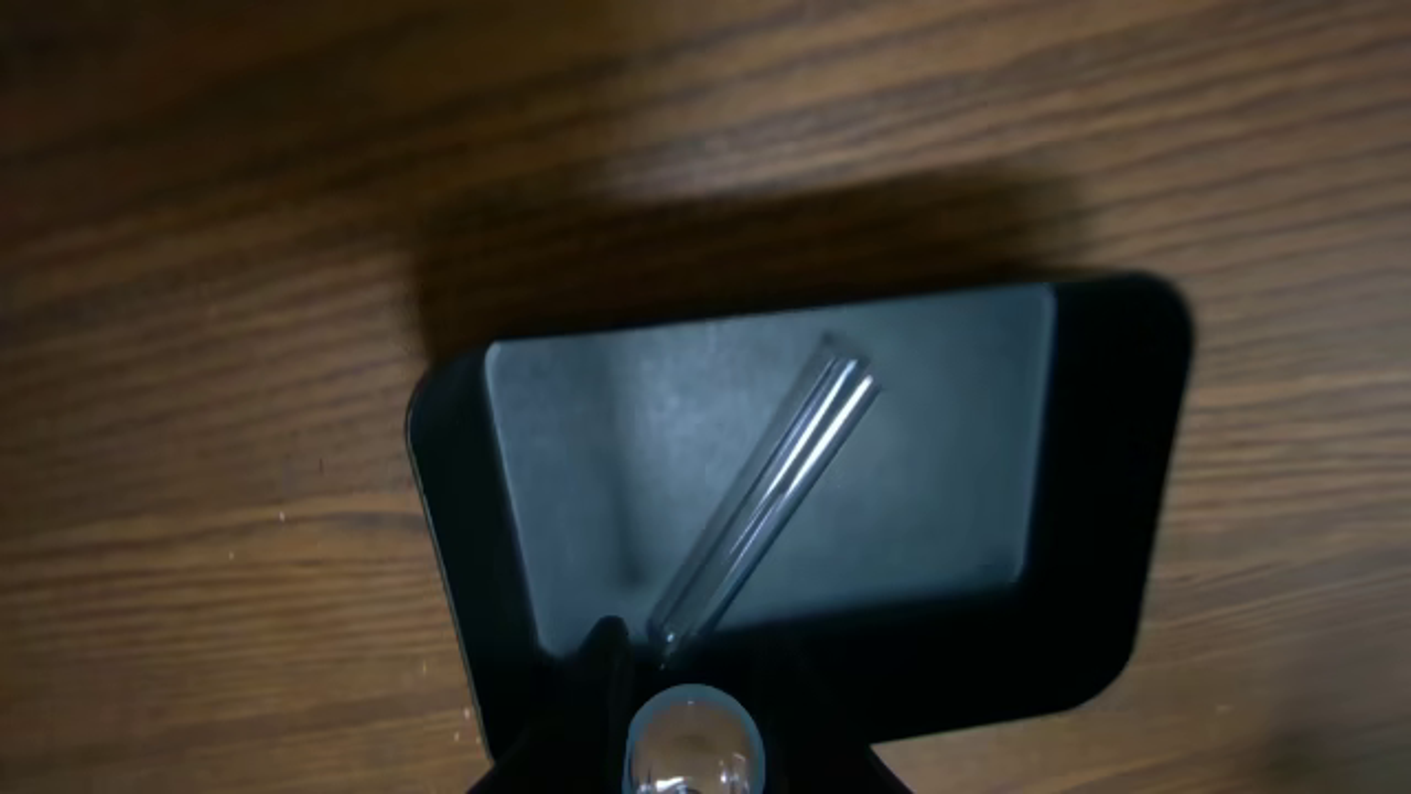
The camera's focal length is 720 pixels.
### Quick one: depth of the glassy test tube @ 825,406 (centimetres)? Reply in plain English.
The distance from the camera to the glassy test tube @ 825,406 is 20.6 centimetres.

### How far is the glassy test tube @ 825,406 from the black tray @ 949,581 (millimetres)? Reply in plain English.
The real-world distance between the glassy test tube @ 825,406 and the black tray @ 949,581 is approximately 79 millimetres.

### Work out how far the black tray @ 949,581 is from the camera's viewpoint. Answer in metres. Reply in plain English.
The depth of the black tray @ 949,581 is 0.234 metres.

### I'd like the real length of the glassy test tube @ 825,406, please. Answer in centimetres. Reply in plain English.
At full length, the glassy test tube @ 825,406 measures close to 11.3 centimetres.

